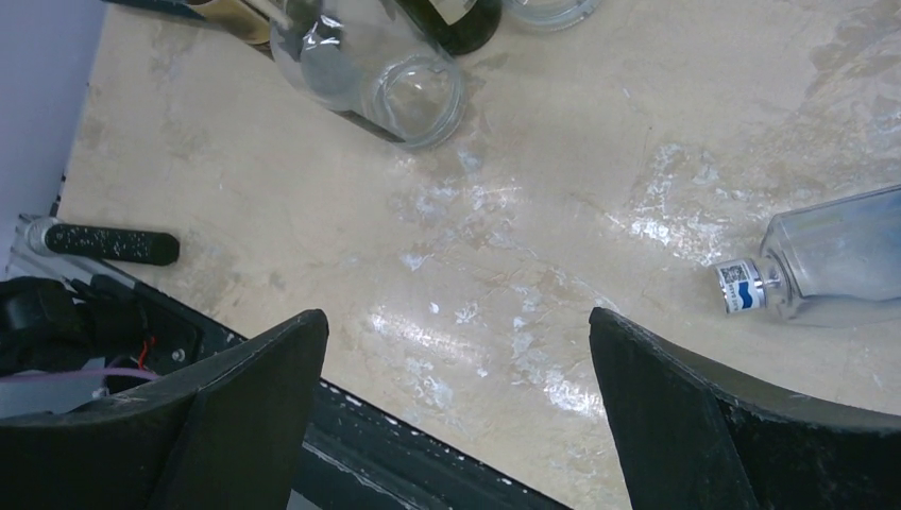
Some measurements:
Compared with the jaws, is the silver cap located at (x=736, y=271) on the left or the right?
Right.

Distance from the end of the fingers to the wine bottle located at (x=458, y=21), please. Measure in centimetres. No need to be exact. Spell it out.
Thirty centimetres.

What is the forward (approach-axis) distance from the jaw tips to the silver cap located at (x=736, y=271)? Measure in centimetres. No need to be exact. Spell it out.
Ten centimetres.

